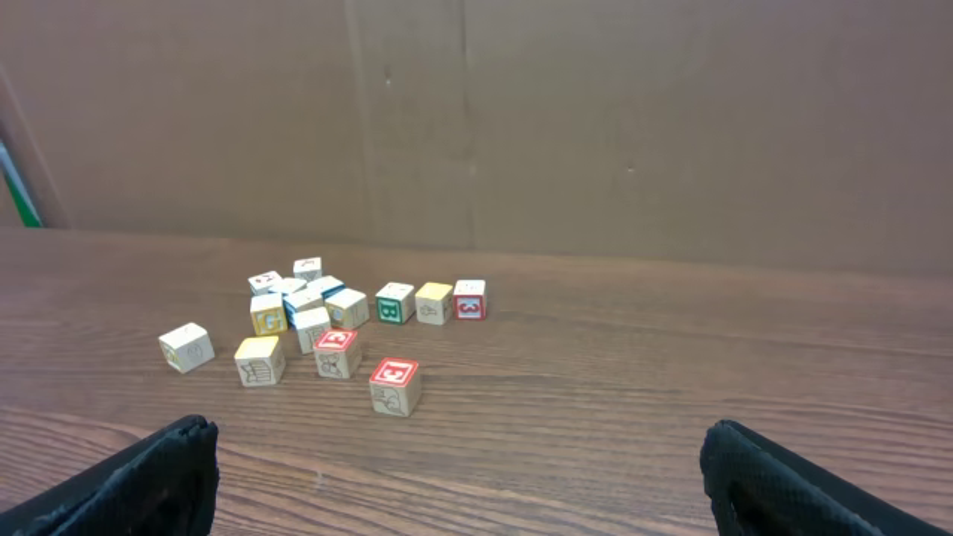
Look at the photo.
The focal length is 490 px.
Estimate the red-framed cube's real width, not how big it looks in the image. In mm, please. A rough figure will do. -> 38 mm
